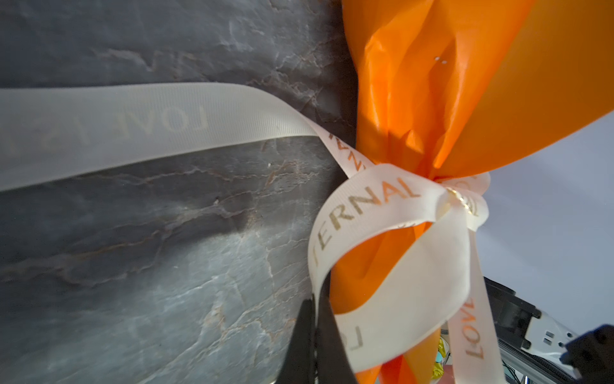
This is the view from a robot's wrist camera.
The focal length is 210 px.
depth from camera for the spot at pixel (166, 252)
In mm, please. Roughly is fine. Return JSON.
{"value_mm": 100}
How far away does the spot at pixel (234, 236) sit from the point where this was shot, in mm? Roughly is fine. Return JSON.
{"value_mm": 122}
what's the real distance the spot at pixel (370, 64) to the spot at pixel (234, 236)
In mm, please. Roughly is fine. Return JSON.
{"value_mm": 109}
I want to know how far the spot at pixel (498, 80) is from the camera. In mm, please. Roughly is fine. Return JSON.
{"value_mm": 98}
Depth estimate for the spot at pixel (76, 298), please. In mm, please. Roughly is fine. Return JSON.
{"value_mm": 83}
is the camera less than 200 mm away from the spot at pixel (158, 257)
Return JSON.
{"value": true}
